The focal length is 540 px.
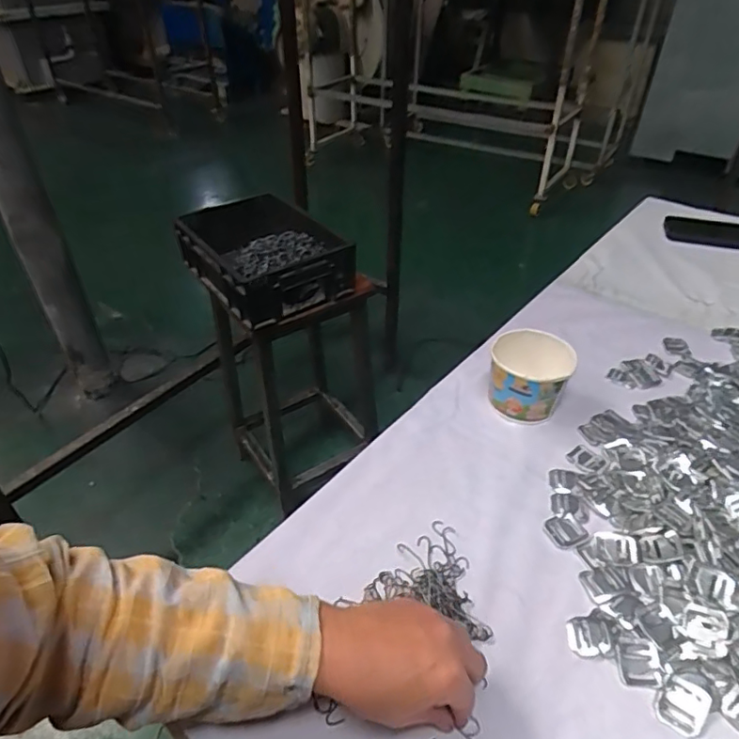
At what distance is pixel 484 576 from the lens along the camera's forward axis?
1.571 feet

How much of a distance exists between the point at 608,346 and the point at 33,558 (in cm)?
68.3

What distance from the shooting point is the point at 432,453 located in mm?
588

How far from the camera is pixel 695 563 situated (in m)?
0.456

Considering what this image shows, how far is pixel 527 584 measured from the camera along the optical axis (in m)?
0.472

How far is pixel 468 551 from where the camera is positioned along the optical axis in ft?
1.633

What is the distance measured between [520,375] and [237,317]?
622mm

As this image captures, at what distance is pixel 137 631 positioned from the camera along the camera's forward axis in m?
0.318

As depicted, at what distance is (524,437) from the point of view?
0.608 metres

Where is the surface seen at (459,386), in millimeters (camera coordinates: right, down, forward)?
(112, 22, 676)

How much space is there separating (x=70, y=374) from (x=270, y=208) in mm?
970

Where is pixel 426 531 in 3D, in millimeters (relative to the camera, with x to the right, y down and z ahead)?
(54, 153, 511)

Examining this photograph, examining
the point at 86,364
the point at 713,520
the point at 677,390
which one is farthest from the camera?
the point at 86,364

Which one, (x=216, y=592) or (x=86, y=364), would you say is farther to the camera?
(x=86, y=364)

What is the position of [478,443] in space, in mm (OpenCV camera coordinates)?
(120, 81, 599)

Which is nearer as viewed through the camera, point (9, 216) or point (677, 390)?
point (677, 390)

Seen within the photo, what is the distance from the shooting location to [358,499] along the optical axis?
54.1 cm

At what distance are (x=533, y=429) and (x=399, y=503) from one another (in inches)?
7.40

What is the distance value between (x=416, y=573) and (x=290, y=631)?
172mm

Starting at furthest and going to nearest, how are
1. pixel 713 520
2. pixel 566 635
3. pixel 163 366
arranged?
1. pixel 163 366
2. pixel 713 520
3. pixel 566 635

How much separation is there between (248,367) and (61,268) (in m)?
0.652

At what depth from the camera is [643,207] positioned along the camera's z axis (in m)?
1.080
